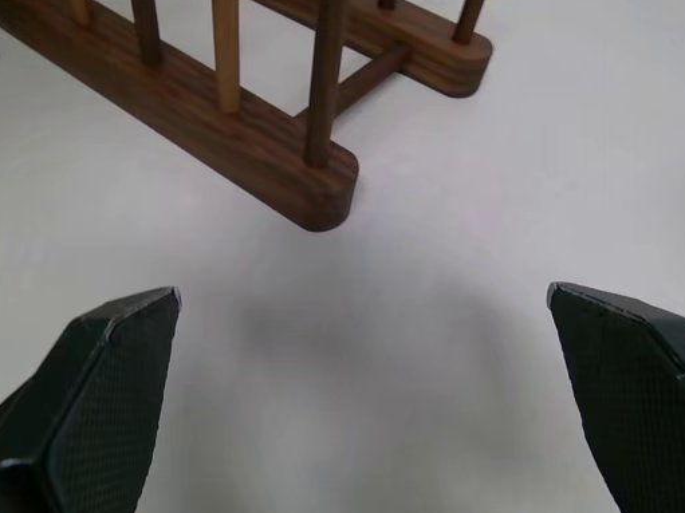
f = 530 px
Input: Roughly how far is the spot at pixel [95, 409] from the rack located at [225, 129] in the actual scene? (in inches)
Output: roughly 5.2 inches
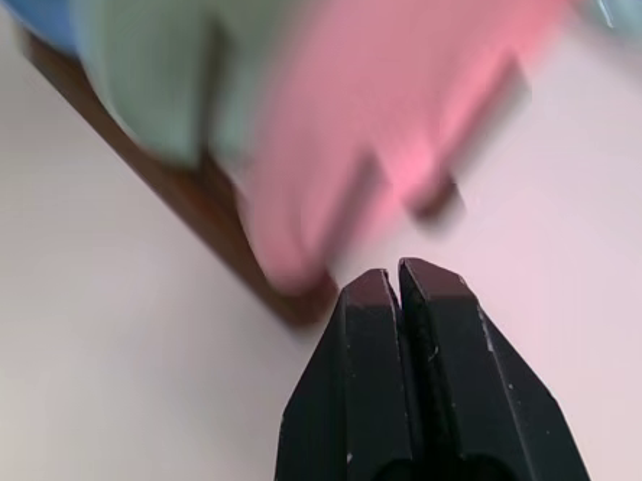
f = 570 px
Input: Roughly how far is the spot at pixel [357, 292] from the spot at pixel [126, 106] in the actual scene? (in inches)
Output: roughly 5.3 inches
